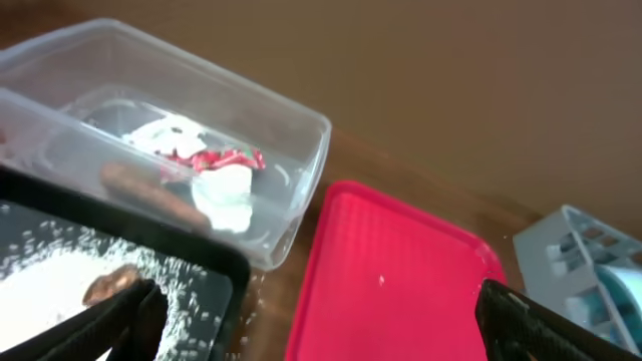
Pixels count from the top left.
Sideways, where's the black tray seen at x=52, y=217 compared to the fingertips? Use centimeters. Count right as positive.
-26.2

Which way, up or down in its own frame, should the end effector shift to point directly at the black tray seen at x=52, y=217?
down

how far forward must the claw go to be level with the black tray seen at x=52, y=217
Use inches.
7.7

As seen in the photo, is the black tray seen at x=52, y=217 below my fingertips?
no

